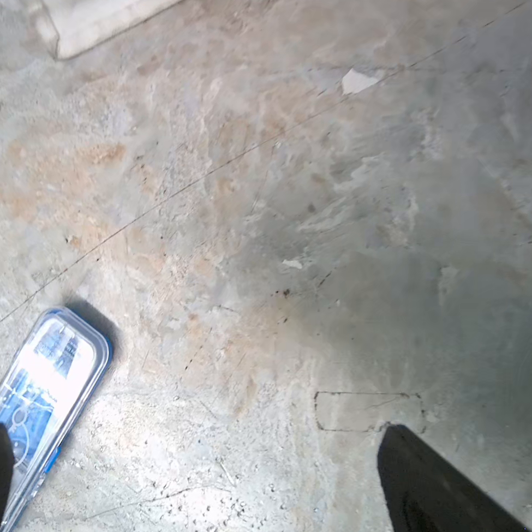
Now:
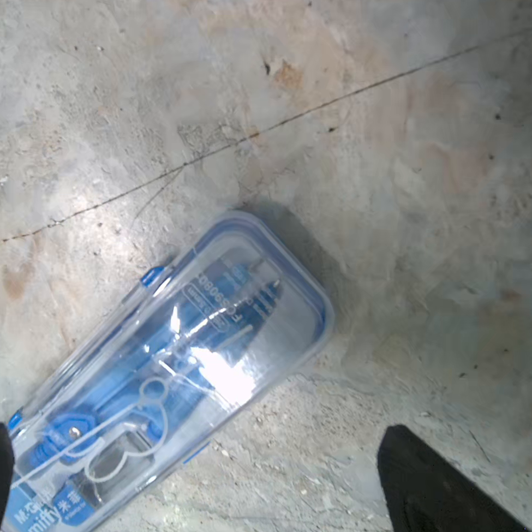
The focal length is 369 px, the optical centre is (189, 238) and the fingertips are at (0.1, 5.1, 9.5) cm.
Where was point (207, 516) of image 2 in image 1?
[73, 523]
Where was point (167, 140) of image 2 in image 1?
[27, 282]
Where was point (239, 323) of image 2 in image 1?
[61, 363]
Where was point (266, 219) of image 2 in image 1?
[73, 308]
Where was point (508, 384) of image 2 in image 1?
[209, 366]
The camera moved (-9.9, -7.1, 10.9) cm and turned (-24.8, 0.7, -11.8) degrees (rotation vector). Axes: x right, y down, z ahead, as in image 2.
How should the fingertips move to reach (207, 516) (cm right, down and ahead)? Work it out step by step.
Match in image 1: (73, 523)
Lens distortion: small
Corrected for the turn = (73, 523) rotated by (24.8, -0.7, 11.8) degrees = (58, 301)
Disparity in y = 301 - 516 = -215 px
Pixels from centre = 301 - 238 = 63 px
Depth = (focal length * move down - pixels from centre * move ahead) / disparity = (369 * (-7.1) - 63 * 10.9) / (-215) = (-2619.9 - 686.7) / (-215) = -3306.6 / (-215) = 15.4 cm
Right of the camera: about 0.7 cm
Down from the camera: about 10.9 cm
From the fingertips = (right, down, depth) - fingertips = (0.7, 10.9, 15.4) - (0.1, 5.1, 9.5) = (0.6, 5.8, 5.9) cm
If I closed now, would that point be between the fingertips? no
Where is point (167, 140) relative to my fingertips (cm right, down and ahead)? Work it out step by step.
Match in image 1: (27, 282)
Lens distortion: small
Corrected for the turn = (27, 282) rotated by (24.8, -0.7, 11.8) degrees = (22, 81)
Disparity in x = 22 - 167 = -145 px
Pixels from centre = 22 - 189 = -167 px
Depth = (focal length * move right - pixels from centre * move ahead) / disparity = (369 * (-9.9) - (-167) * 10.9) / (-145) = (-3653.1 - (-1820.3)) / (-145) = -1832.8 / (-145) = 12.6 cm
Right of the camera: about -0.7 cm
Down from the camera: about -3.1 cm
From the fingertips = (right, down, depth) - fingertips = (-0.7, -3.1, 12.6) - (0.1, 5.1, 9.5) = (-0.8, -8.2, 3.1) cm
If I closed now, would that point be between the fingertips? no
